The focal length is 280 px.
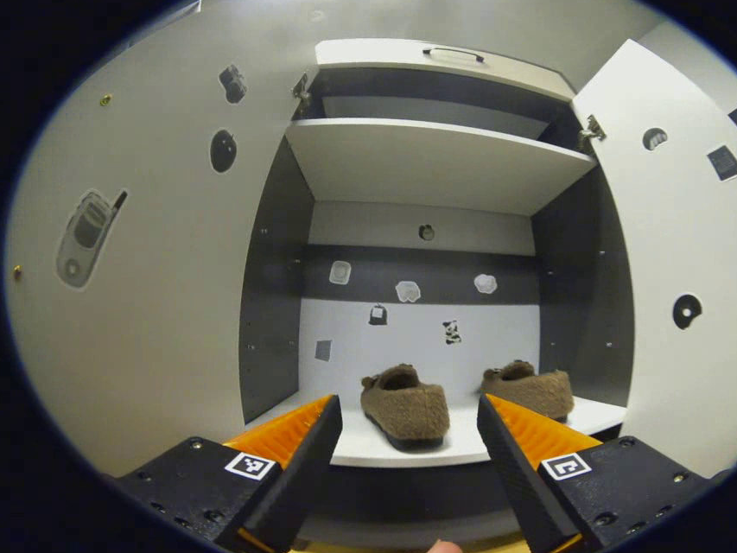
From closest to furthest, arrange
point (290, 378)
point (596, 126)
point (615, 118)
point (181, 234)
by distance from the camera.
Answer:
point (181, 234) < point (615, 118) < point (596, 126) < point (290, 378)

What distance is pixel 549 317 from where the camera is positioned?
1.461ft

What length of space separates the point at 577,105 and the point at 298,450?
611 mm

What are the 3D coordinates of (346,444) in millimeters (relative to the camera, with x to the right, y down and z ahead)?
(-33, 214, 259)

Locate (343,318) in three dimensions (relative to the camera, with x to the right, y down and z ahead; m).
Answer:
(-0.049, 0.089, 0.515)

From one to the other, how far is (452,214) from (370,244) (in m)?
0.18

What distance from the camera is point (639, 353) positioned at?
0.673ft

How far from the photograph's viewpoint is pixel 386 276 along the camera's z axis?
20.53 inches

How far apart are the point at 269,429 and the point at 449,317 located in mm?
443

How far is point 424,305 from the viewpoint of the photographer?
19.91 inches

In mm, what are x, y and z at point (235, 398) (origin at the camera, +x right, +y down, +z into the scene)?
(-131, 128, 217)

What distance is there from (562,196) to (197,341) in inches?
23.05

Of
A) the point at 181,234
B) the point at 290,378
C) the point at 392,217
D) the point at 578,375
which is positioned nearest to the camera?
the point at 181,234

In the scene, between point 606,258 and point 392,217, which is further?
point 392,217

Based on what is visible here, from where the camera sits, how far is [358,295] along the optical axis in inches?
20.45

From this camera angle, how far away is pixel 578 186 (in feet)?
1.16

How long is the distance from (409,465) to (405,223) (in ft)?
1.54

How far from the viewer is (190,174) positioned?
152 millimetres

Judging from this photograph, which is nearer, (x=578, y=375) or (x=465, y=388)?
(x=578, y=375)

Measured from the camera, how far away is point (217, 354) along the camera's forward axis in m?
0.20

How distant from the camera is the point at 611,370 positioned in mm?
256

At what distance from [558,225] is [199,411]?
0.60 m

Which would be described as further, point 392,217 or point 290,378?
point 392,217
